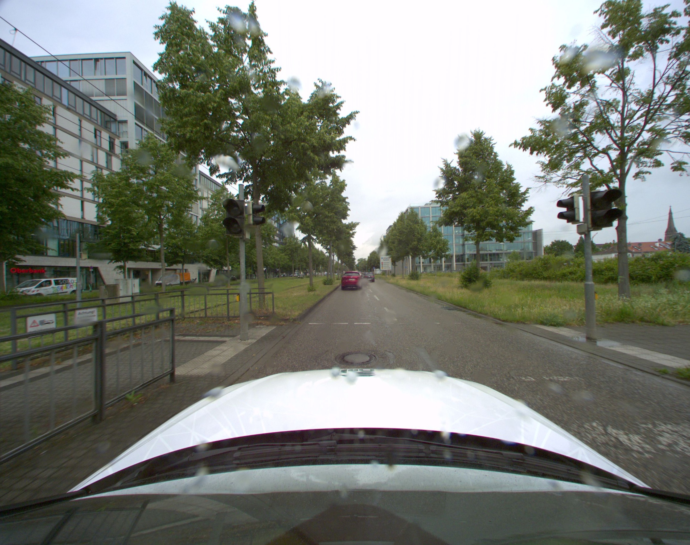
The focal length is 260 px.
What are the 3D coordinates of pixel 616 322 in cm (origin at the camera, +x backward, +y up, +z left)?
(-695, -136, -717)

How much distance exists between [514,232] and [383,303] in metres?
11.3

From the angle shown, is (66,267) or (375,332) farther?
(66,267)

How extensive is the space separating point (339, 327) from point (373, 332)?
1075mm

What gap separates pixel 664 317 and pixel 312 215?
15.6 metres

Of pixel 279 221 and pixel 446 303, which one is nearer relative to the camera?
pixel 446 303

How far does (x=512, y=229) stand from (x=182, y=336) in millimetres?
18927

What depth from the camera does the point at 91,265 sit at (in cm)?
3839

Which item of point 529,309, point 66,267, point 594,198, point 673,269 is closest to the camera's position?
point 594,198

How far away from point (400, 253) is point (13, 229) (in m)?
41.8

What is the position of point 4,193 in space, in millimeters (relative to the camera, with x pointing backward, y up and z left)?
(-10784, 3210, 14434)

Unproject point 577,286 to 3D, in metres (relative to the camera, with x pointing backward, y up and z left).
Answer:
(-14.67, -0.87, -12.94)

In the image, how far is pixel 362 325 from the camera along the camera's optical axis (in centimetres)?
746

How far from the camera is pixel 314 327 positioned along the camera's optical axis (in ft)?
23.4

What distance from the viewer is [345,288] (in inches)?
965

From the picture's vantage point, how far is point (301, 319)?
316 inches

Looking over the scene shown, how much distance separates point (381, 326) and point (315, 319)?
2308 mm

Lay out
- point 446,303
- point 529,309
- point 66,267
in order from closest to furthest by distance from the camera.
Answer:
point 529,309
point 446,303
point 66,267

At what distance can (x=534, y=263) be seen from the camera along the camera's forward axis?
85.3ft

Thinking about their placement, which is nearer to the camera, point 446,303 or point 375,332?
point 375,332

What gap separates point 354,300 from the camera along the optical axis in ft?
46.6

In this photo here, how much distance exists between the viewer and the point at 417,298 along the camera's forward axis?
49.2ft

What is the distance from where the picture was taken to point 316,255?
78.9 meters
